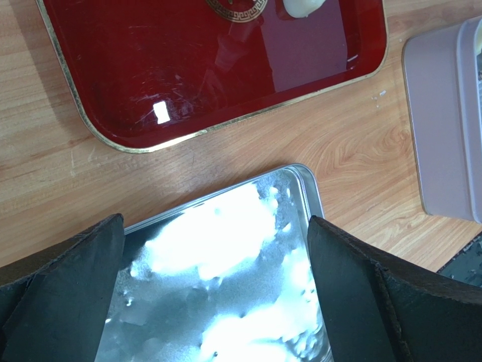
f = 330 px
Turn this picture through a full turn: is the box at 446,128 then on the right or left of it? right
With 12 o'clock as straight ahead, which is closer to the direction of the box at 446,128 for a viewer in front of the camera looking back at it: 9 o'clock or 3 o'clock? 9 o'clock
